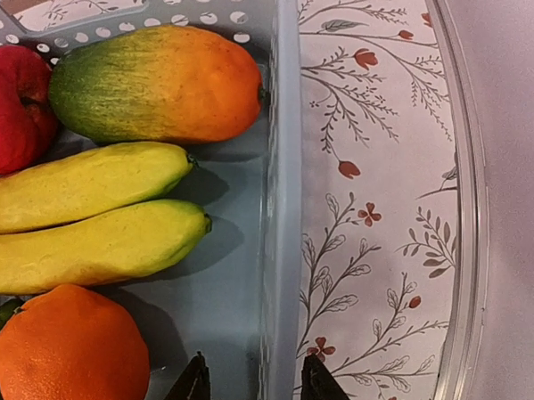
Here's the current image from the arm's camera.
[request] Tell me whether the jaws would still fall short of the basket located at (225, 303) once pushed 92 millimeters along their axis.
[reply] Nope.
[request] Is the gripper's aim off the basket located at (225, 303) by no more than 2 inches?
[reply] Yep.
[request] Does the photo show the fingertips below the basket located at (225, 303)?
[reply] Yep.
